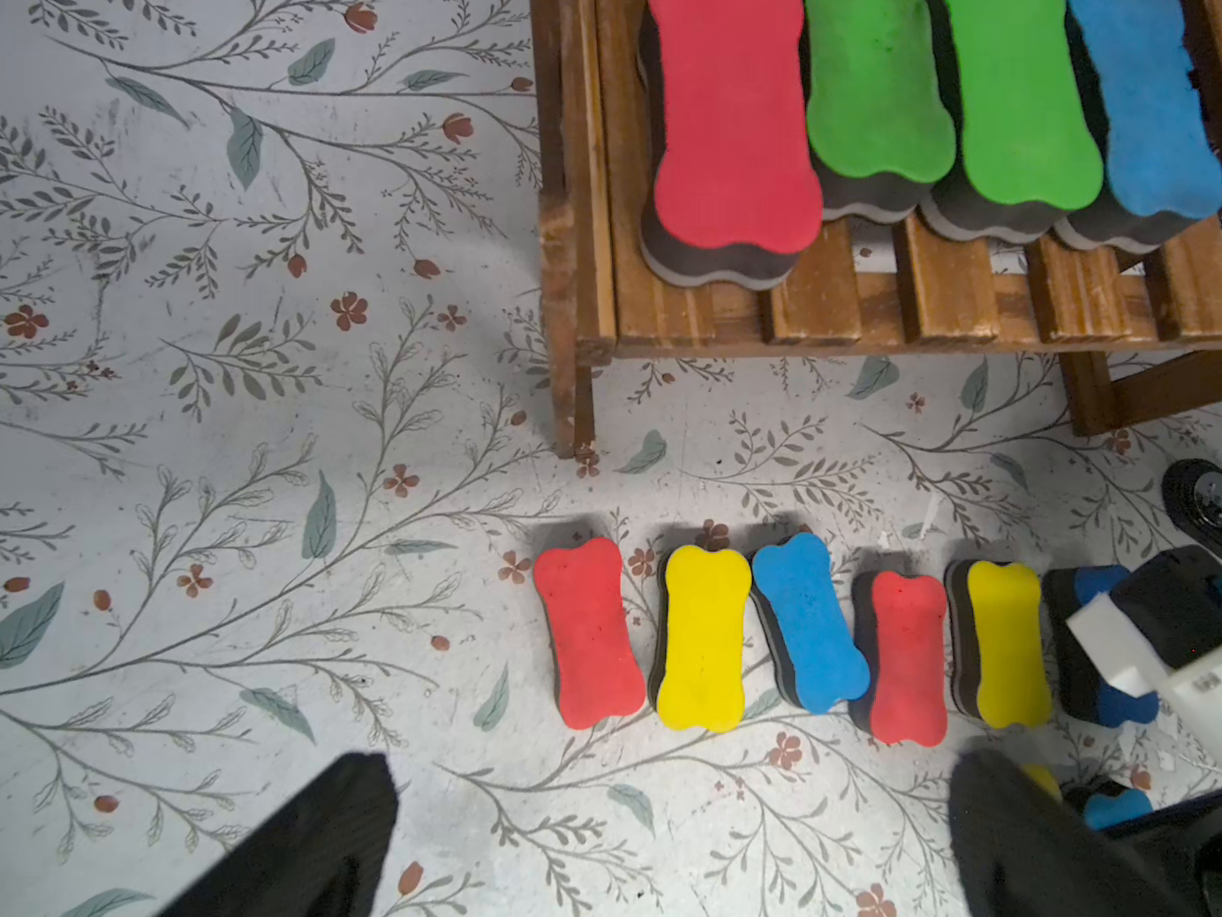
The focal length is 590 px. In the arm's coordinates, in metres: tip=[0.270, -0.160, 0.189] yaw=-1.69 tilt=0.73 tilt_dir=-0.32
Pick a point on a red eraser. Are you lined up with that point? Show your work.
Red eraser: pixel (577, 575)
Going straight down, the gripper lands at: (595, 673)
Error right in the picture ~ -0.009 m
Error up in the picture ~ 0.037 m
Picture right, in the arm's axes = (cos(yaw), sin(yaw)) = (cos(-1.69), sin(-1.69)) = (-0.119, -0.993)
Picture up, in the arm's axes = (-sin(yaw), cos(yaw)) = (0.993, -0.119)
Move = error right * picture right + error up * picture up = -0.009 * (-0.119, -0.993) + 0.037 * (0.993, -0.119) = (0.038, 0.005) m
New position = tip + move = (0.270, -0.160) + (0.038, 0.005) = (0.308, -0.155) m
Distance to move = sqrt(0.038**2 + 0.005**2) = 0.038 m
Lined up (within 0.02 m)? 0.038 >= 0.02, so no
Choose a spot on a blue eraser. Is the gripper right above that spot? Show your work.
Blue eraser: pixel (824, 668)
Going straight down, the gripper lands at: (595, 673)
Error right in the picture ~ 0.101 m
Error up in the picture ~ -0.001 m
Picture right, in the arm's axes = (cos(yaw), sin(yaw)) = (cos(-1.69), sin(-1.69)) = (-0.119, -0.993)
Picture up, in the arm's axes = (-sin(yaw), cos(yaw)) = (0.993, -0.119)
Move = error right * picture right + error up * picture up = 0.101 * (-0.119, -0.993) + (-0.001) * (0.993, -0.119) = (-0.013, -0.100) m
New position = tip + move = (0.270, -0.160) + (-0.013, -0.100) = (0.257, -0.260) m
Distance to move = sqrt((-0.013)**2 + (-0.100)**2) = 0.101 m
Lined up (within 0.02 m)? 0.101 >= 0.02, so no
